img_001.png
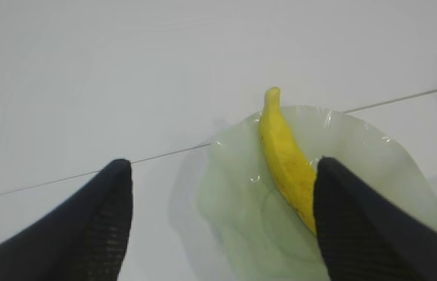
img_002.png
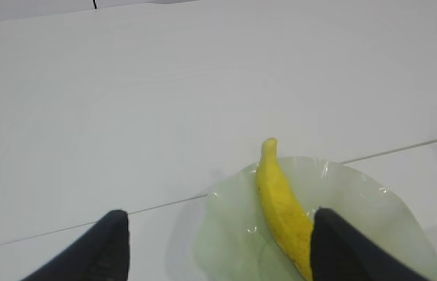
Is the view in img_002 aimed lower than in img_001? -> no
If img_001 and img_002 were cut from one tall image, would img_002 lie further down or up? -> up
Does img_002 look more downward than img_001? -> no
